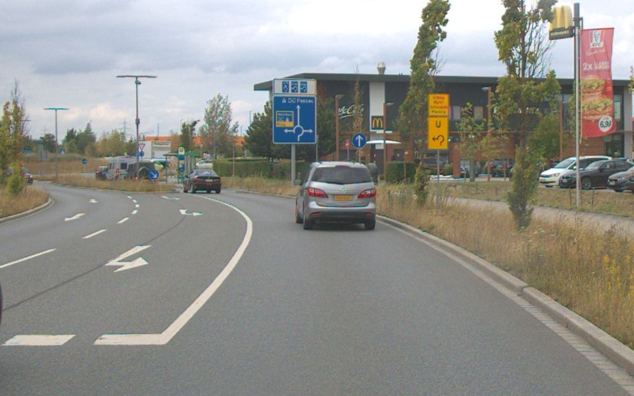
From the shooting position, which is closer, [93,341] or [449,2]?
[93,341]

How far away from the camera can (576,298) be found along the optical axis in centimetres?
1007

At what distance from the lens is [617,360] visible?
7545mm

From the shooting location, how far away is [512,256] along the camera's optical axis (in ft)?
45.9

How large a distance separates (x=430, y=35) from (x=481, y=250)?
14.4 meters

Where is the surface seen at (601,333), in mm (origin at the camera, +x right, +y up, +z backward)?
(2468, -1122, -8373)

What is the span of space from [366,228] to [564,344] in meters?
15.3

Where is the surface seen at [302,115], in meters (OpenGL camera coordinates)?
(-0.81, 4.48, -55.92)

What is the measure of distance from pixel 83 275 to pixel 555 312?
21.8 feet

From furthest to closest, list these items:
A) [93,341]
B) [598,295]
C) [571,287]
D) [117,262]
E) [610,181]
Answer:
[610,181] > [117,262] > [571,287] > [598,295] > [93,341]

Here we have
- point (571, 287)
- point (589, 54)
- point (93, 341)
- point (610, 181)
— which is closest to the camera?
point (93, 341)

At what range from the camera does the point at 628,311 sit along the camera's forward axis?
8824 mm

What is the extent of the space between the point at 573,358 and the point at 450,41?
66.5ft

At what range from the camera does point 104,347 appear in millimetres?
8272

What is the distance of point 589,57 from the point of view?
36859 mm

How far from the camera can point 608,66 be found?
36.3m

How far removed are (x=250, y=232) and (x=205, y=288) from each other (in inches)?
408

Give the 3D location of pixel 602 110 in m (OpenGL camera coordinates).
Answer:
(10.98, 3.21, -36.83)

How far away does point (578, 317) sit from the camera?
9187 mm

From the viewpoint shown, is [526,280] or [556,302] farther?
[526,280]

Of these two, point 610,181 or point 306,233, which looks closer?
point 306,233

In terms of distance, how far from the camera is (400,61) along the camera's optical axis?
27.3 metres

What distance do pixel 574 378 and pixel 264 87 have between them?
1946 inches
